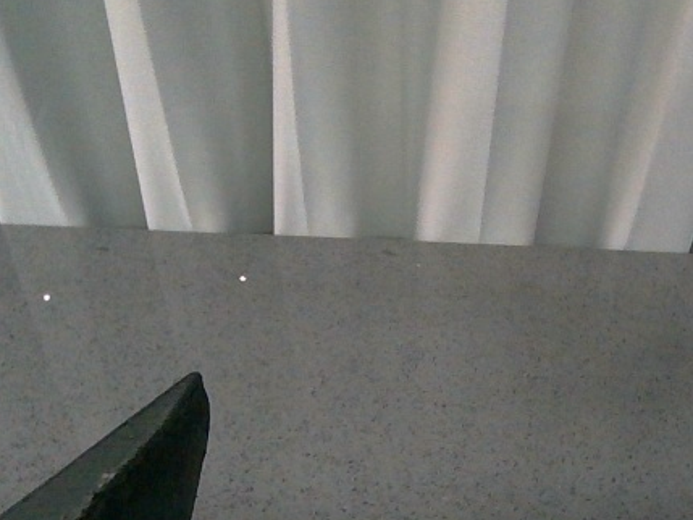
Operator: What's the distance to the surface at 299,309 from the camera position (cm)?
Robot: 58.4
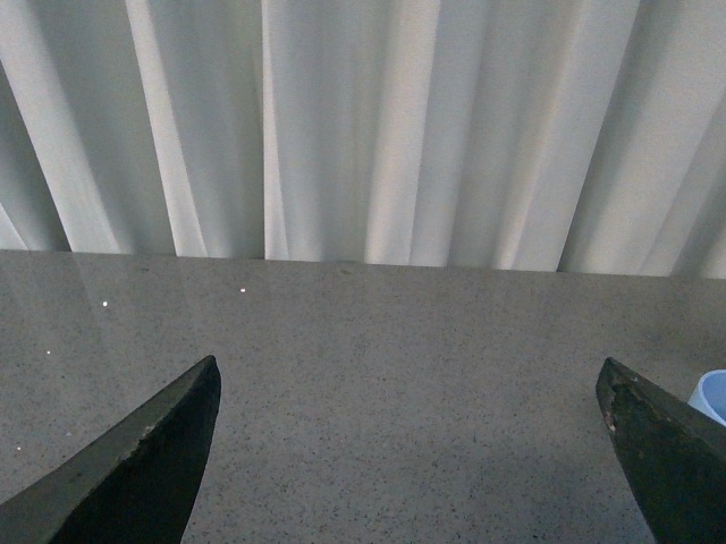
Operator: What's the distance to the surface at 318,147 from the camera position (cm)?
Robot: 59.0
